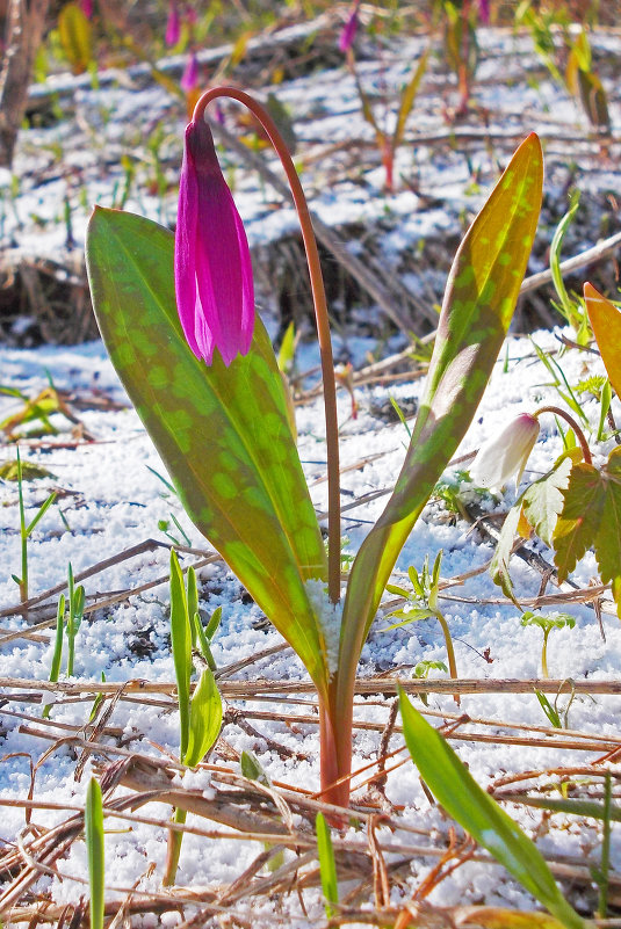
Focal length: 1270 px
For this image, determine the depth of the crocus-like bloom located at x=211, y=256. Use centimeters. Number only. 25.2
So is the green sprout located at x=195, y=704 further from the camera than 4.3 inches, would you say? yes
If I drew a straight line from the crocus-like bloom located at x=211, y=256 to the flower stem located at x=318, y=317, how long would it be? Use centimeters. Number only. 2.6
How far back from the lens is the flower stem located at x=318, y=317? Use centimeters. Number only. 26.2
